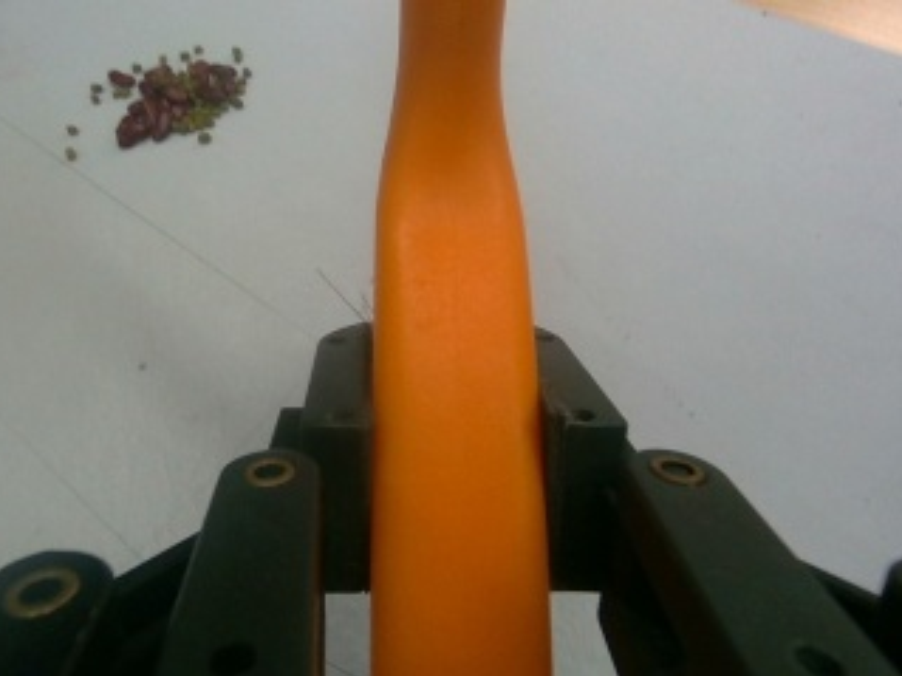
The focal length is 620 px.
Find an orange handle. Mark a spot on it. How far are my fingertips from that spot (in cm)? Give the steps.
Where the fingertips would meet: at (429, 374), depth ≈ 11.2 cm
Orange handle: at (459, 578), depth ≈ 7.3 cm
Ahead = object depth - fingertip depth = 7.3 - 11.2 = -3.9 cm
Right of the fingertips ≈ 0.1 cm
Down from the fingertips ≈ 2.2 cm
Straight-line distance = √(ahead² + right² + down²) = √((-3.9)² + 0.1² + 2.2²) = 4.5 cm
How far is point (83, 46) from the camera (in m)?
0.326
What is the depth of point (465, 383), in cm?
8.2
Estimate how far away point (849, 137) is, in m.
0.275
